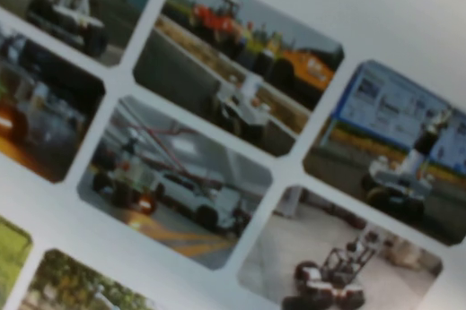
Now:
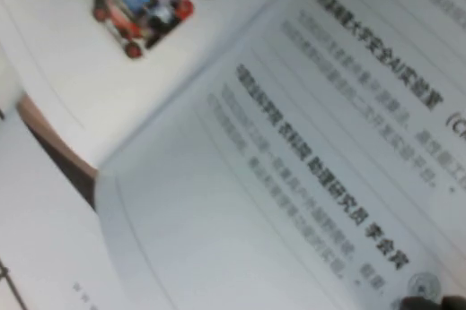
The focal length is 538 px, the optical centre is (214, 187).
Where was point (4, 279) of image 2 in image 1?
out of view
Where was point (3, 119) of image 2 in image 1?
out of view
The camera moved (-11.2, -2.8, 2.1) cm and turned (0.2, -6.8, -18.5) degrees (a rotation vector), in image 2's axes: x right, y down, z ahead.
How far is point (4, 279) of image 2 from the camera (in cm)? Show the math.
In image 1: out of view, so can't triangulate
Depth ≈ 23.7 cm
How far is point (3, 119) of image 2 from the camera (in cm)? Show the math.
In image 1: out of view, so can't triangulate
Depth ≈ 24.4 cm
